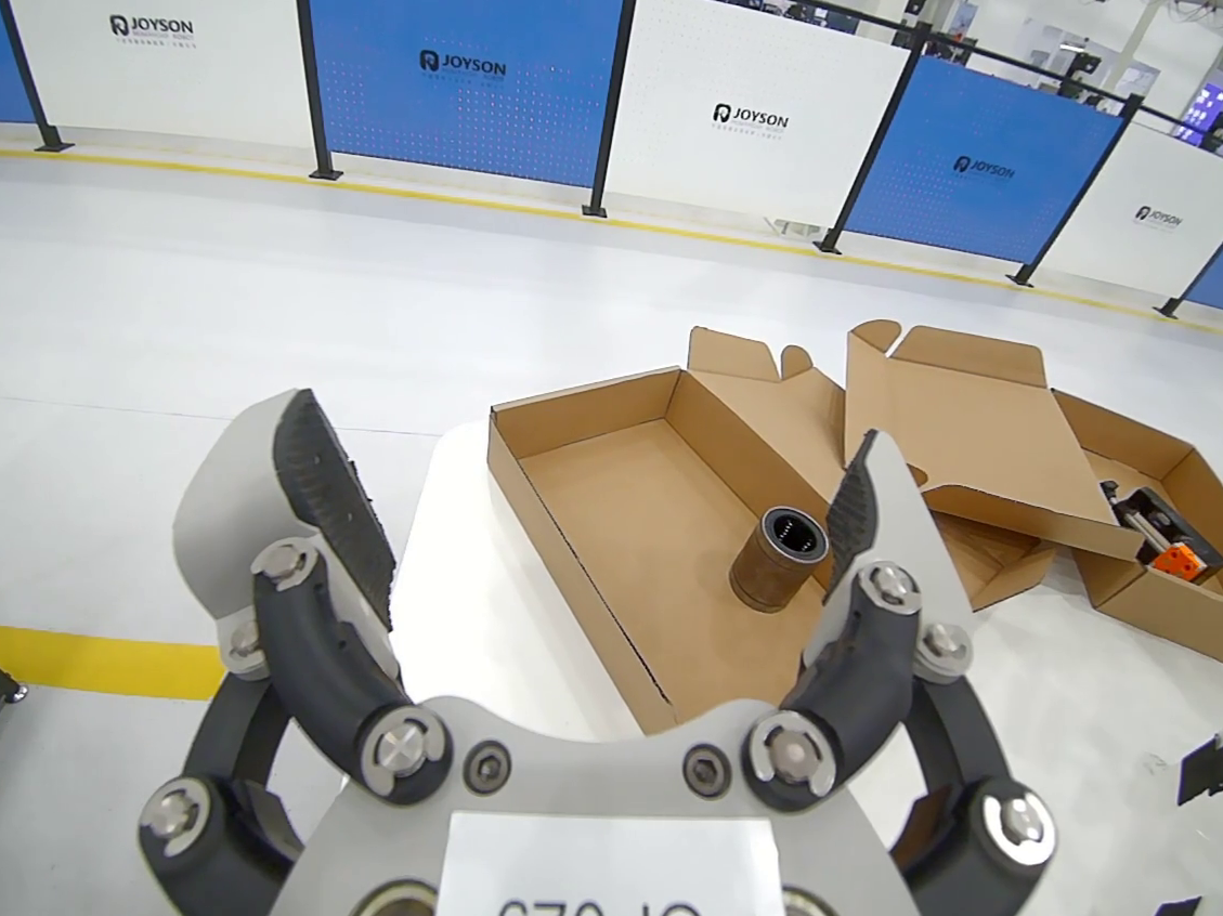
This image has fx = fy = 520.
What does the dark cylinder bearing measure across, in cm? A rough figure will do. 5
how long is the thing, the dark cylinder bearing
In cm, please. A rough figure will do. 8
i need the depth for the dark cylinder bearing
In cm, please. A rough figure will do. 39
